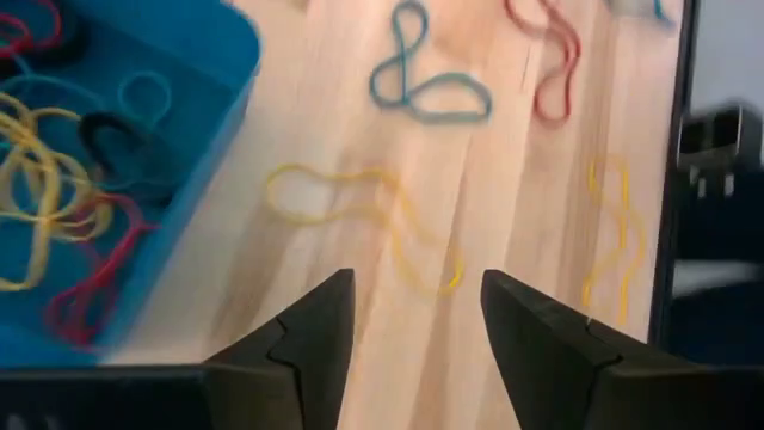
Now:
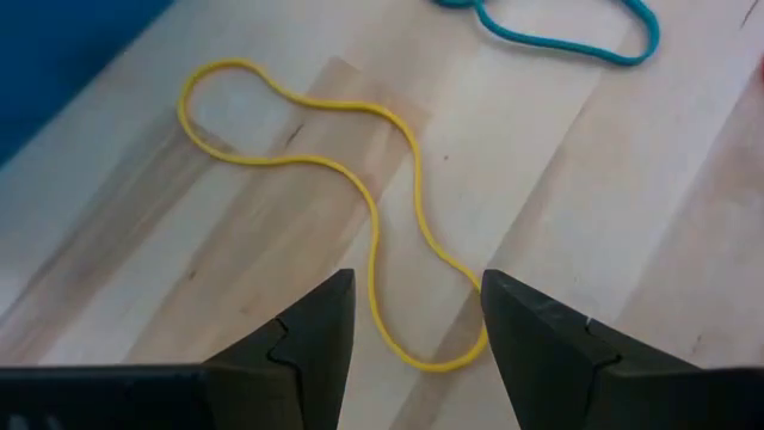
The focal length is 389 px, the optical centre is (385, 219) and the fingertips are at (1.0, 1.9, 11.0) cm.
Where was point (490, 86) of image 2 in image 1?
[425, 144]
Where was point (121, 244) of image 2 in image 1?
[258, 290]
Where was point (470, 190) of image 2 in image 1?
[431, 203]
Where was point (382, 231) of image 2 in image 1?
[396, 239]
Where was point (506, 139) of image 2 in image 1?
[440, 171]
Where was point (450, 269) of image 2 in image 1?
[433, 249]
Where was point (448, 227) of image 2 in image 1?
[426, 226]
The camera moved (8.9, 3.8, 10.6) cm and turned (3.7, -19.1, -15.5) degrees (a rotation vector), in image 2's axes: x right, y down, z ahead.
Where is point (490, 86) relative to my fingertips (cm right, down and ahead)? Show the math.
In image 1: (425, 144)
Lens distortion: small
Corrected for the turn = (425, 144) rotated by (-3.7, 19.1, 15.5) degrees = (581, 197)
Disparity in y = 197 - 86 = 111 px
Pixels from centre = 197 - 219 = -22 px
Depth = (focal length * move down - pixels from centre * move ahead) / disparity = (389 * 3.8 - (-22) * 10.6) / 111 = (1478.2 - (-233.2)) / 111 = 1711.4 / 111 = 15.4 cm
Right of the camera = (x - centre x) * depth / focal length = (490 - 385) * 15.4 / 389 = 4.2 cm
Down from the camera = (y - centre y) * depth / focal length = (86 - 219) * 15.4 / 389 = -5.3 cm
From the fingertips = (right, down, depth) - fingertips = (4.2, -5.3, 15.4) - (1.0, 1.9, 11.0) = (3.2, -7.2, 4.4) cm
If I closed now, would that point be between the fingertips? no
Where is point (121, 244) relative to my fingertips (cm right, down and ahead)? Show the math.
In image 1: (258, 290)
Lens distortion: small
Corrected for the turn = (258, 290) rotated by (-3.7, 19.1, 15.5) degrees = (373, 293)
Disparity in x = 373 - 121 = 252 px
Pixels from centre = 373 - 385 = -12 px
Depth = (focal length * move right - pixels from centre * move ahead) / disparity = (389 * 8.9 - (-12) * 10.6) / 252 = (3462.1 - (-127.2)) / 252 = 3589.3 / 252 = 14.2 cm
Right of the camera ~ -9.8 cm
Down from the camera ~ 0.9 cm
From the fingertips = (right, down, depth) - fingertips = (-9.8, 0.9, 14.2) - (1.0, 1.9, 11.0) = (-10.8, -1.0, 3.2) cm
If I closed now, would that point be between the fingertips? no
